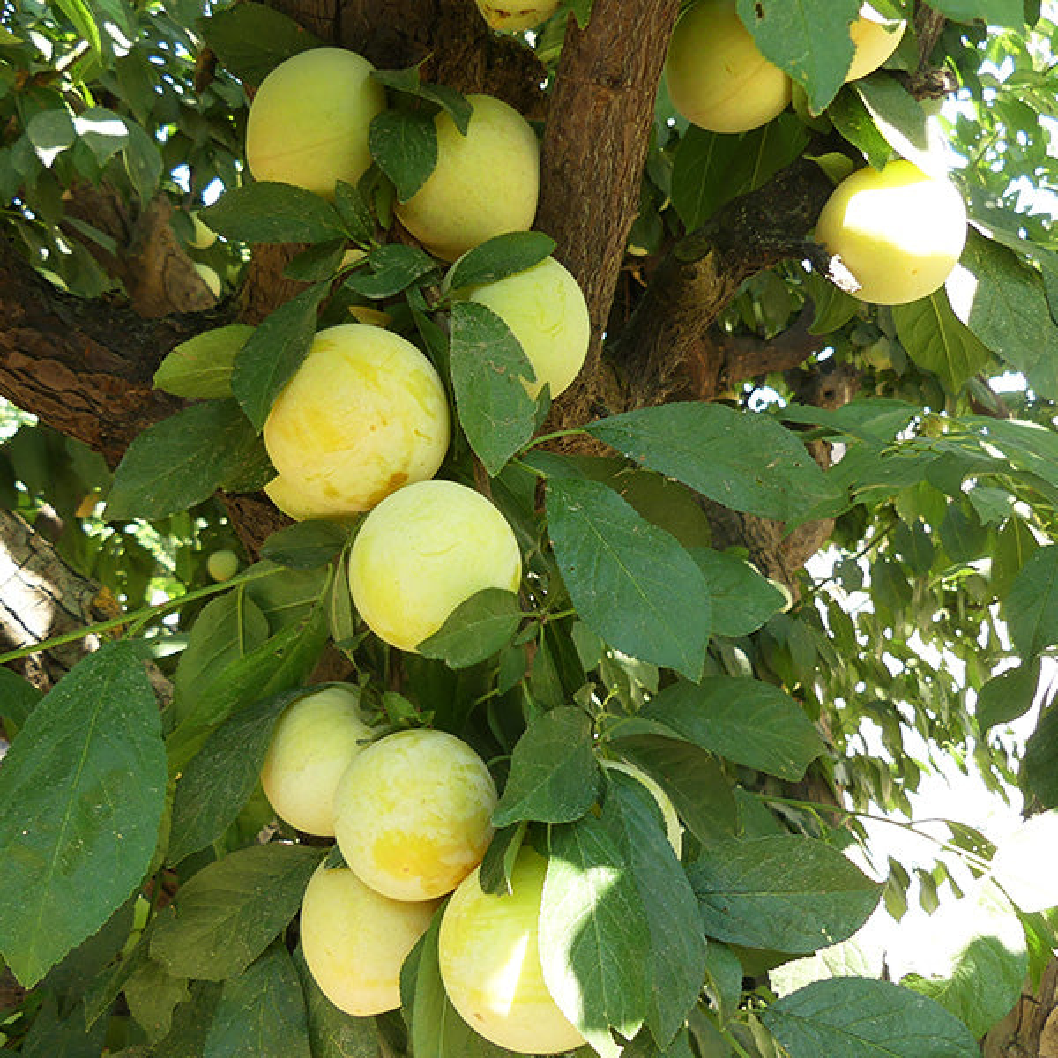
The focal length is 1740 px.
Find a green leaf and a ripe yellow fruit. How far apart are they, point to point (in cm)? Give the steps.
Green leaf: pixel (658, 905), depth: about 39.7 cm
Ripe yellow fruit: pixel (503, 963), depth: about 39.2 cm
Difference in the image plane: about 3.7 cm
Depth difference = 39.7 - 39.2 = 0.5 cm
Distance = sqrt(difference in the image plane^2 + depth difference^2) = sqrt(3.7^2 + 0.5^2) = 3.7 cm
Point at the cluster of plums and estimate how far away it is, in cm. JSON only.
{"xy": [409, 871], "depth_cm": 41.7}
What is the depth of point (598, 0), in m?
0.518
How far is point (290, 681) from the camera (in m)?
0.490
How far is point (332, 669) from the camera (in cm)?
61.9
